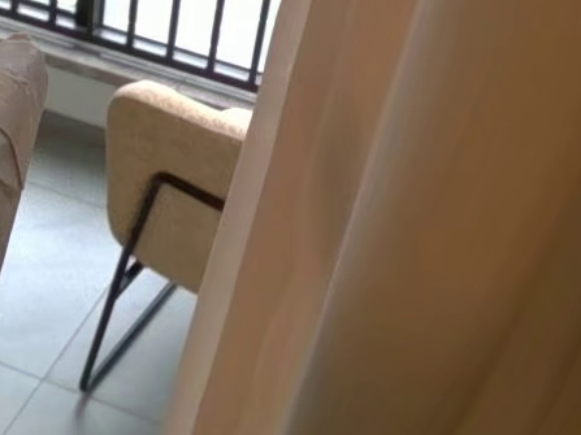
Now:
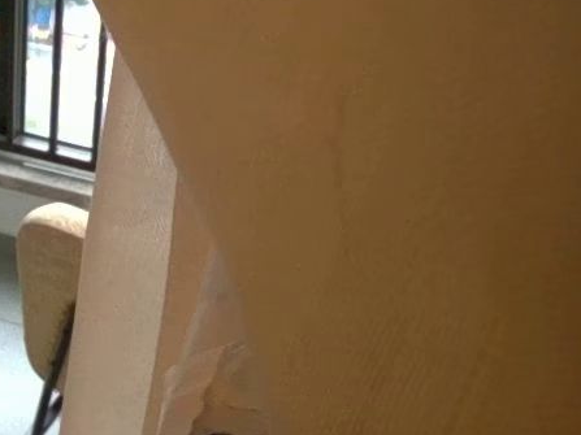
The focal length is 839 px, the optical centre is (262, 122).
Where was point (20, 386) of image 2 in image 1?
[90, 257]
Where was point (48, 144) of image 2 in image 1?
[126, 37]
